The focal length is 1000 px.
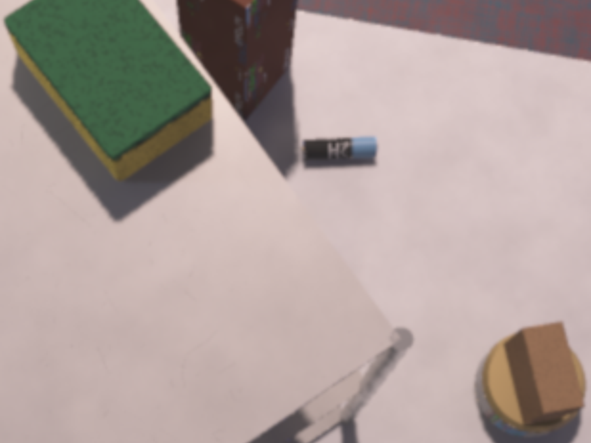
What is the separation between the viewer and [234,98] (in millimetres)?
889

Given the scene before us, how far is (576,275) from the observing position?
884mm

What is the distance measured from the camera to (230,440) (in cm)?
53.4

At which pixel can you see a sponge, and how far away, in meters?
(111, 67), 0.564 meters

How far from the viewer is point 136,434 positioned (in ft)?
1.745

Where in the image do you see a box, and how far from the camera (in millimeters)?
(240,0), 743 millimeters

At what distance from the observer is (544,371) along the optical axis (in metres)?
0.759
